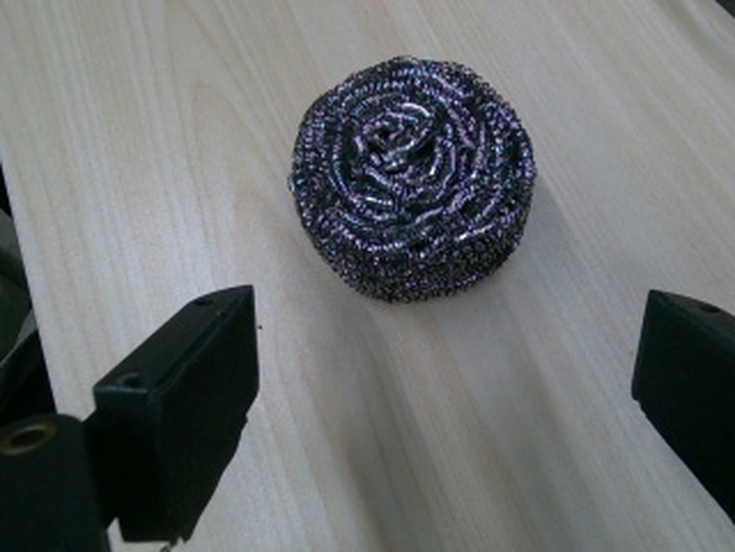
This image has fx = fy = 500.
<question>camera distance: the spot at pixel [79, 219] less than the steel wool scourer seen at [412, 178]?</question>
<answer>No</answer>
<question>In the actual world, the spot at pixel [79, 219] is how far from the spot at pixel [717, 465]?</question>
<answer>0.173 m</answer>
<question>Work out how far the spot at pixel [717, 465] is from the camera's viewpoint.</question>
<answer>0.071 m</answer>
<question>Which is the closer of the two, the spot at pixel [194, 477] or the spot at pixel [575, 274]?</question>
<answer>The spot at pixel [194, 477]</answer>
